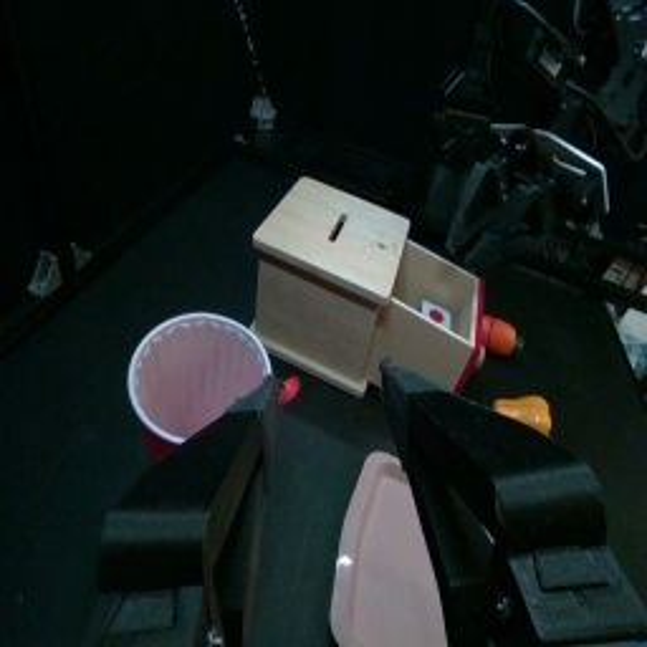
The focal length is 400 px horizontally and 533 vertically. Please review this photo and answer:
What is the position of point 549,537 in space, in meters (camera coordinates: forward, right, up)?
(0.072, 0.041, -0.029)

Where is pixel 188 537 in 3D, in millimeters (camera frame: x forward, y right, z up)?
(70, -24, -28)

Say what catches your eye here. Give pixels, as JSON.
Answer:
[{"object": "cabinet", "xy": [337, 274]}]

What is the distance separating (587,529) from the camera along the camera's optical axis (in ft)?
0.238

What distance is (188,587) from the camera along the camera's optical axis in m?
0.069

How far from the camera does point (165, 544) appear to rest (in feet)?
0.227

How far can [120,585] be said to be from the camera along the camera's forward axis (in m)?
0.069

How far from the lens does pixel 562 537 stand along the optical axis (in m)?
0.072

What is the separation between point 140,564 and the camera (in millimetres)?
69

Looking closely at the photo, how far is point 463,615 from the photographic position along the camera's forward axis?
3.95 inches

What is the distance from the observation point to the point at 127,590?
6.9 cm
